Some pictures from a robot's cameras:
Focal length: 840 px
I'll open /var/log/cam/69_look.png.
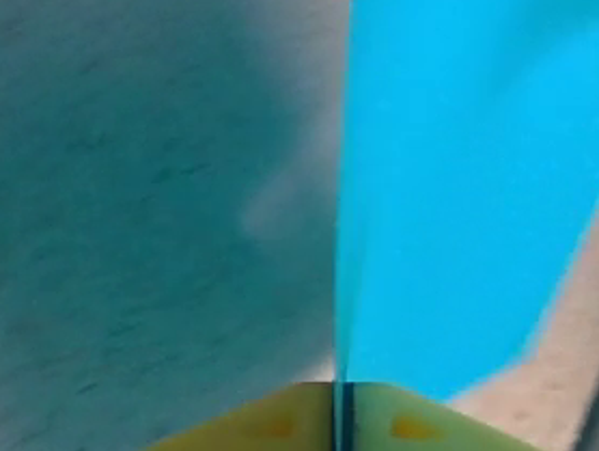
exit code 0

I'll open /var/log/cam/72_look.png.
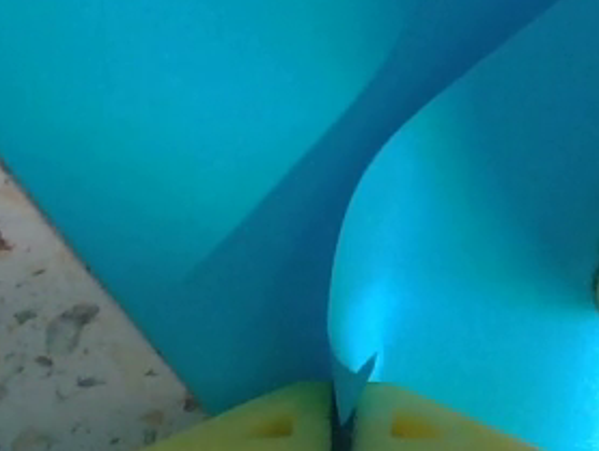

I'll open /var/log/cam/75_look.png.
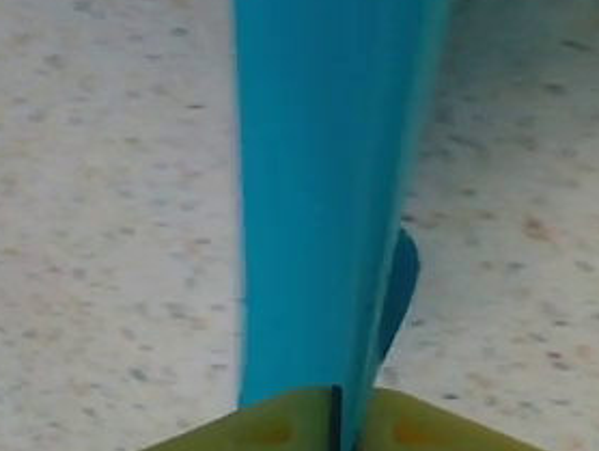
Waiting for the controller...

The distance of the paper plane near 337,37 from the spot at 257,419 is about 78 millimeters.
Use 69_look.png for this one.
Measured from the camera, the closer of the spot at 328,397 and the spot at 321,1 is the spot at 328,397.
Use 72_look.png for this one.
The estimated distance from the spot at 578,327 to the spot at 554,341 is 4 millimeters.
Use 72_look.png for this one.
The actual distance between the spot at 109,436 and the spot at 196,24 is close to 43 millimeters.
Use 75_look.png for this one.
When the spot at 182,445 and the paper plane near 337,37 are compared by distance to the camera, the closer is the spot at 182,445.
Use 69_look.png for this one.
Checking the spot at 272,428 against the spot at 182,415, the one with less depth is the spot at 272,428.
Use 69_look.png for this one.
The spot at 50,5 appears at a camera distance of 199 millimeters.
